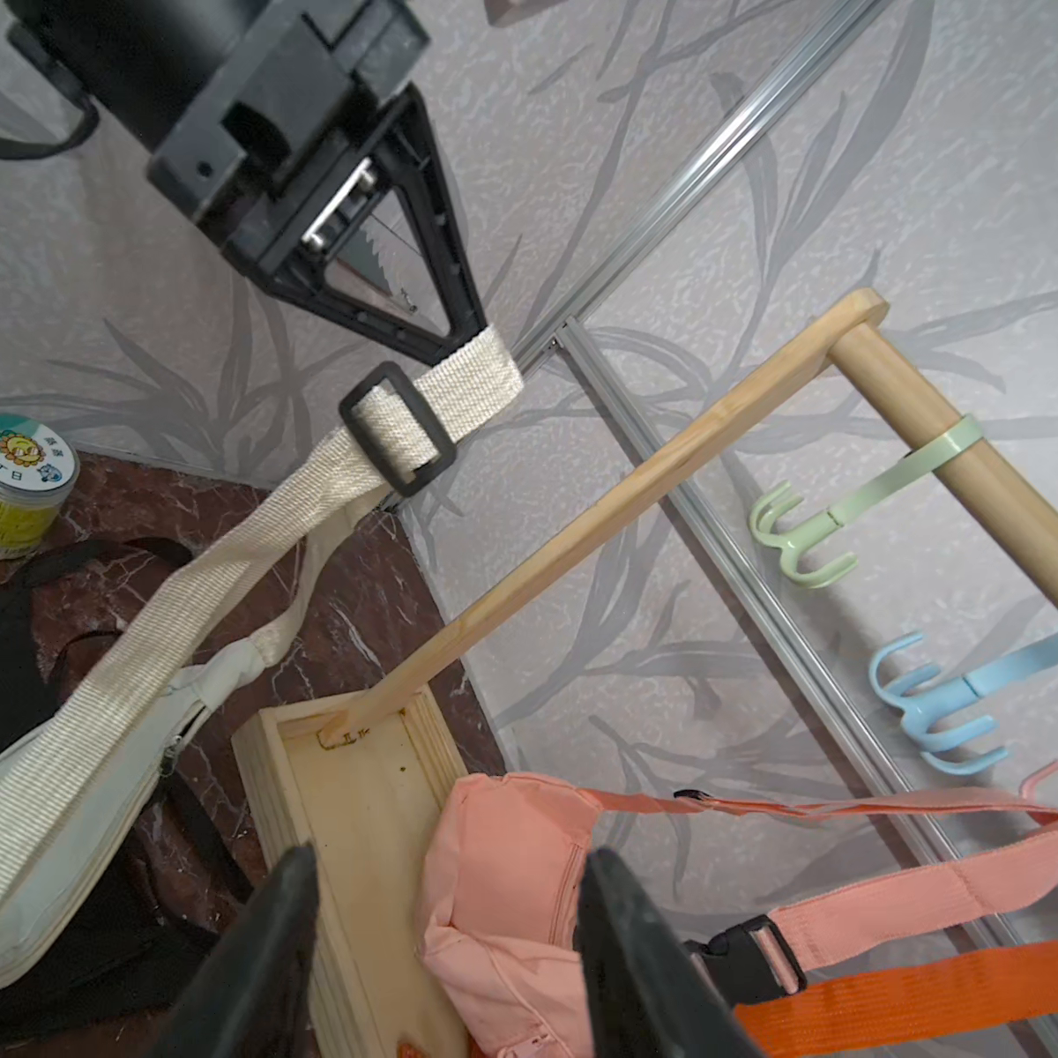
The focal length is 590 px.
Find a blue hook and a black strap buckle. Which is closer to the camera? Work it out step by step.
Blue hook: at (925, 707), depth ≈ 34.3 cm
Black strap buckle: at (384, 460), depth ≈ 19.1 cm
Depths: 19.1 < 34.3
Answer: black strap buckle
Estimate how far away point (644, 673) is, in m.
0.755
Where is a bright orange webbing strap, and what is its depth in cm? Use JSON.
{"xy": [995, 986], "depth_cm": 33.3}
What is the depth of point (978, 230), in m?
0.585
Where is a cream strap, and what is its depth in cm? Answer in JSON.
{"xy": [337, 487], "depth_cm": 19.5}
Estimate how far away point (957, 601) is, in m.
0.572
